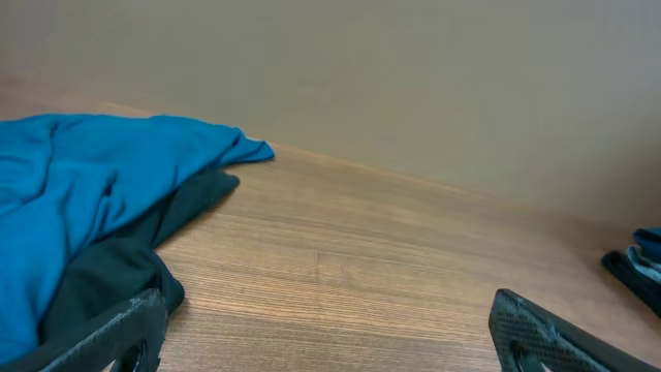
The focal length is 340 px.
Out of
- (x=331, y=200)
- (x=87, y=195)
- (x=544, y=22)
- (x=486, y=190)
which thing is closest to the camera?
(x=87, y=195)

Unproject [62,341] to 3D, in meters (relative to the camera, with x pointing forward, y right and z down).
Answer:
(0.064, -0.052, 0.030)

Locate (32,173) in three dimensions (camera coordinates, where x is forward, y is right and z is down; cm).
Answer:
(30.2, -27.2, -1.2)

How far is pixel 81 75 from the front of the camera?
1.747 feet

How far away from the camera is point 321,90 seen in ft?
1.894

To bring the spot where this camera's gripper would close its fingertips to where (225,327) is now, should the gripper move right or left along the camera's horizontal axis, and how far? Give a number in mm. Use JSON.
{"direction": "left", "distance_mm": 85}

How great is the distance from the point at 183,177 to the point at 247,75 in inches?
9.65

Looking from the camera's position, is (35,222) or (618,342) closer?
(35,222)

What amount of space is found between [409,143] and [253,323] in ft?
1.534

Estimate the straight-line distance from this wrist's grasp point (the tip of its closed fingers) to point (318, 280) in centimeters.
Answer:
26.4

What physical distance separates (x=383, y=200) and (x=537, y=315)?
479 mm

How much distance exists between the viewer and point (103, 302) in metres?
0.230

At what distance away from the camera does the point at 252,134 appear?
0.610 meters

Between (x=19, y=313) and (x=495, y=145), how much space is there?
0.713 m

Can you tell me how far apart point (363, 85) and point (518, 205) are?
0.447 m

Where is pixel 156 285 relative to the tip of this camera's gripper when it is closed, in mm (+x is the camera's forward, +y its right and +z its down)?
(160, -133, 42)

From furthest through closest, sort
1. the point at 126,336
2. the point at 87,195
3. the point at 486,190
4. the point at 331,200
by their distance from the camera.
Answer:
1. the point at 486,190
2. the point at 331,200
3. the point at 87,195
4. the point at 126,336

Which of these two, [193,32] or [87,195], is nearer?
[87,195]

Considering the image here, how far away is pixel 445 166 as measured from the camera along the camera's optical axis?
682 mm

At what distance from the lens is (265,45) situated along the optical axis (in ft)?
1.743

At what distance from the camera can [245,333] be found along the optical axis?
0.274 metres

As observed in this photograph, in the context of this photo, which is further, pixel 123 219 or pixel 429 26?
pixel 429 26

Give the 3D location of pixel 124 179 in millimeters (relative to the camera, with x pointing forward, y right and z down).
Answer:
(346, -215, -8)

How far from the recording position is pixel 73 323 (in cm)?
21.6

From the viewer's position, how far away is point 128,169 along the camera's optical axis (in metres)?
0.358

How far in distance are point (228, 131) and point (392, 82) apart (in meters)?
0.289

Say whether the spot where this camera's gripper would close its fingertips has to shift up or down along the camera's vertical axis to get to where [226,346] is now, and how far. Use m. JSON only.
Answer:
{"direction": "down", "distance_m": 0.091}
